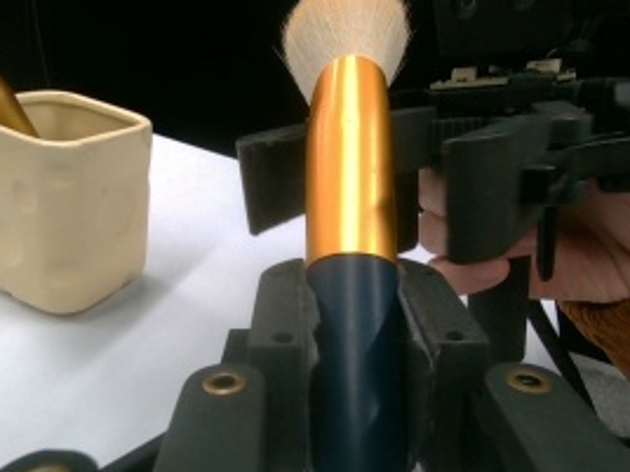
> If the image were rotated 180 degrees in its own plane, which side of the cup at <55, 186> would the gold ferrule at <349, 153> be on, right or left?
left
> If a spotlight crossed the photo starting at the left edge, would it light the cup at <55, 186> after or before lighting the centre?
before
> With a single light equally far from each, which of the gold ferrule at <349, 153> or the cup at <55, 186> would shade a tinier patch of the surface behind it?
the gold ferrule
> If a sorter got both items wrong, which would it have put in the 'small' bin: the gold ferrule at <349, 153> or the cup at <55, 186>?
the cup
